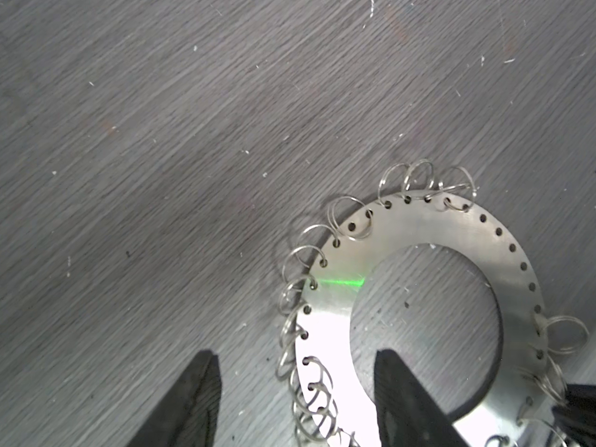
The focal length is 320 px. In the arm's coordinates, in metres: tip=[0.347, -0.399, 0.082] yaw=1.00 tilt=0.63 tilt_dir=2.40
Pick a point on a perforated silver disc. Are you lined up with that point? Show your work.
Perforated silver disc: at (423, 221)
Where the gripper would land if it went straight down: (273, 318)
Offset right in the picture ≈ 0.081 m
Offset up in the picture ≈ 0.046 m
Picture right, in the arm's axes = (cos(yaw), sin(yaw)) = (cos(1.00), sin(1.00)) = (0.540, 0.841)
Picture up, in the arm's axes = (-sin(yaw), cos(yaw)) = (-0.841, 0.540)
Move = offset right × picture right + offset up × picture up = 0.081 × (0.540, 0.841) + 0.046 × (-0.841, 0.540) = (0.005, 0.093) m
Target = tip + move = (0.347, -0.399) + (0.005, 0.093) = (0.352, -0.306) m
Length of the move = √(0.005² + 0.093²) = 0.093 m
Lined up (within 0.02 m)? 0.093 ≥ 0.02, so no
